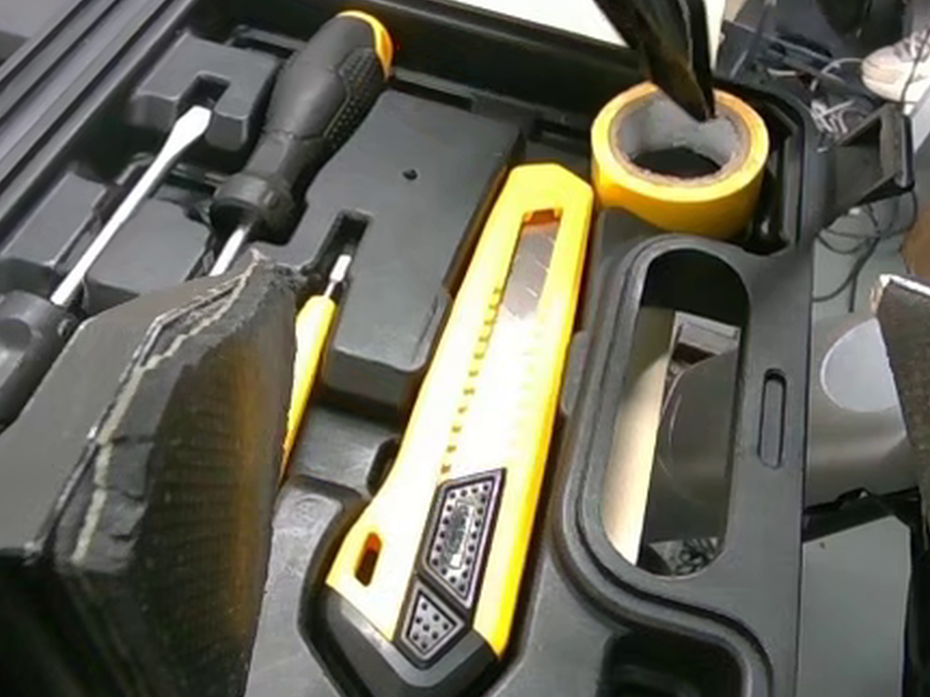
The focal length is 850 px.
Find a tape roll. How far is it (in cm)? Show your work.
Location: (687, 175)
Edges: (592, 144), (763, 171)
Apparent size = √((763 - 592)² + (171 - 144)²) = 173 px
Physical size ≈ 4.5 cm
Depth = focal length × physical size / apparent size = 850 × 4.5 / 173 = 22.1 cm
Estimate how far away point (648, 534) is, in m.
0.191
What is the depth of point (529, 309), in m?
0.199
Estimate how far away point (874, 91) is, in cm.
132.9
